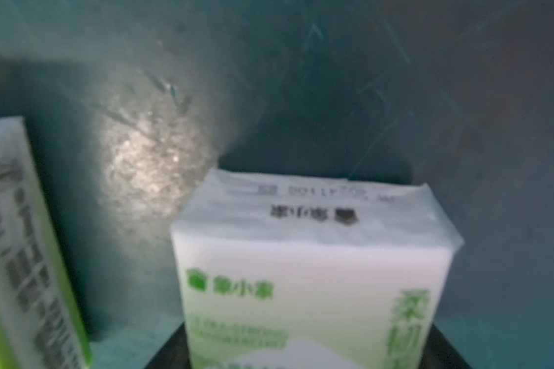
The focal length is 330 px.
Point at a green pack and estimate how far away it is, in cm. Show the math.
Pixel: (310, 308)
Opposite edges: (184, 316), (433, 316)
Size in the image = 433 - 184 = 249 px
Real size ≈ 5.1 cm
Depth = focal length · real size / size in the image = 330 · 5.1 / 249 = 6.8 cm
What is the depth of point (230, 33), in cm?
7.2
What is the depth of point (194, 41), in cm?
7.3
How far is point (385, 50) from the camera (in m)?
0.074
